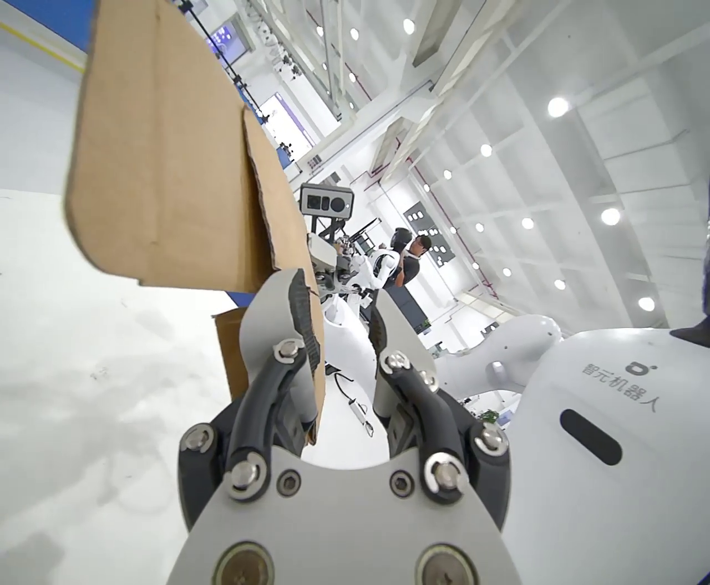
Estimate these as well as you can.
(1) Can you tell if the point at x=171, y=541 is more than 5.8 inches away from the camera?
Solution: yep
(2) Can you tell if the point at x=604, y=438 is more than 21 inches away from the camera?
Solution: nope
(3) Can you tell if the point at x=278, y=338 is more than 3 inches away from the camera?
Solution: yep
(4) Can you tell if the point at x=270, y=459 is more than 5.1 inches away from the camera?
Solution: nope
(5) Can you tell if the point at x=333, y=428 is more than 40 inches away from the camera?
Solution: yep
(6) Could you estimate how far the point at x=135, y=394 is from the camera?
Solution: About 13.8 inches.
